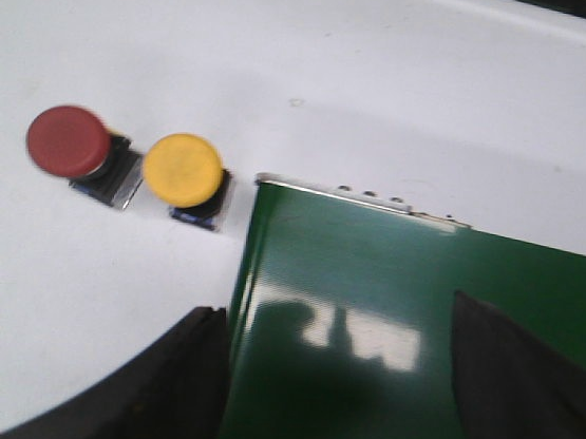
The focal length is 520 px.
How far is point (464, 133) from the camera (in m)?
0.35
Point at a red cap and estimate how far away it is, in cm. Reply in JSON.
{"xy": [67, 138], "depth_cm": 25.4}
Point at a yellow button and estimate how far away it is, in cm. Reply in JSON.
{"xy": [182, 167], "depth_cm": 25.6}
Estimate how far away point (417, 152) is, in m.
0.34
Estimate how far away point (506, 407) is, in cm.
9.4
